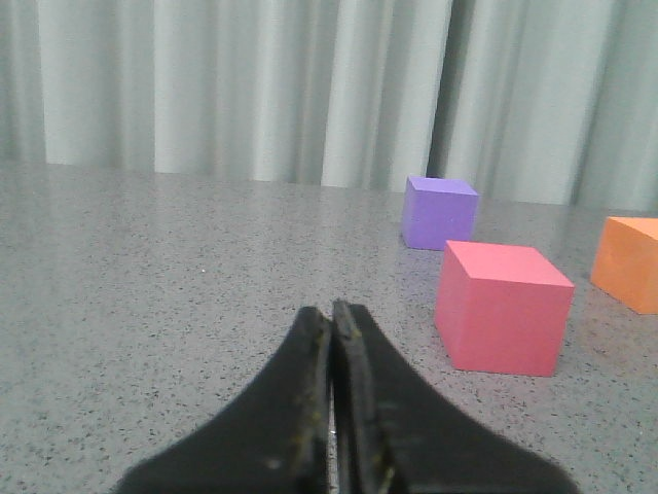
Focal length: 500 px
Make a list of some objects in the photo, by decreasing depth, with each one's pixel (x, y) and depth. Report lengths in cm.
- white curtain: [542, 101], 70.0 cm
- purple block: [435, 211], 48.7 cm
- orange block: [625, 267], 41.7 cm
- pink block: [500, 308], 29.0 cm

